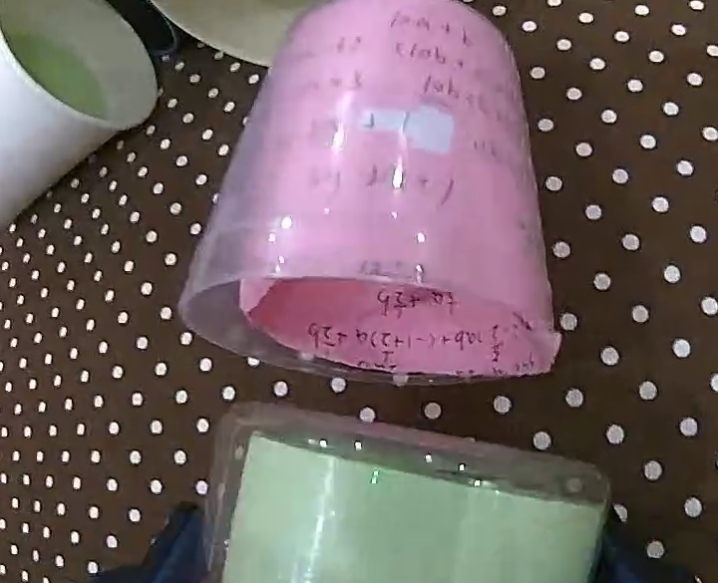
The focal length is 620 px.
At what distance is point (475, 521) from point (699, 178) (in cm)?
10.2

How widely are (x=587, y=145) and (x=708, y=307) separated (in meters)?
0.05

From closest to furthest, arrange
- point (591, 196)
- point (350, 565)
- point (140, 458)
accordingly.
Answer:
point (350, 565)
point (591, 196)
point (140, 458)

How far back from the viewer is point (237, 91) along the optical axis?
19.7cm

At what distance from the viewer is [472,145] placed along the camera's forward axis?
0.325ft

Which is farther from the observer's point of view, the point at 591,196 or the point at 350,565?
the point at 591,196

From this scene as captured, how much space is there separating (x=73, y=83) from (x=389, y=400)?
14.6 centimetres

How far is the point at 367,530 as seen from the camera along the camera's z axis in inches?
2.96

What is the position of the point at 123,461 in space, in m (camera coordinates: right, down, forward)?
(-0.072, 0.050, 0.172)

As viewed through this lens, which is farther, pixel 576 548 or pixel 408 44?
pixel 408 44

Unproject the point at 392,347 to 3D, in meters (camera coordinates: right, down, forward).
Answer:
(0.008, 0.013, 0.139)

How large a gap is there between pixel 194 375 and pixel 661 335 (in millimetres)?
123

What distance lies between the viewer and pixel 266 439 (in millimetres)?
86

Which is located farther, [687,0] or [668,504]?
[687,0]

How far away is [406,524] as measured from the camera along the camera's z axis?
7.5cm

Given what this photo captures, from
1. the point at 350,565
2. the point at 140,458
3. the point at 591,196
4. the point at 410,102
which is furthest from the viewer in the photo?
the point at 140,458

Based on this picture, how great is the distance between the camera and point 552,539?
7.9 cm

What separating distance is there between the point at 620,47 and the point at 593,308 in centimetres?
7.4

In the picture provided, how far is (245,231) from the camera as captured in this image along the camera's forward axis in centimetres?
10.3

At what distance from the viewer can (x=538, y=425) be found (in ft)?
0.42

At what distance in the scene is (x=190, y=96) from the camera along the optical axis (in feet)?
0.67

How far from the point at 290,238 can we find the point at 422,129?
0.03 meters

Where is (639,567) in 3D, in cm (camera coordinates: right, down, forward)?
(4.5, 4.3, 8.4)
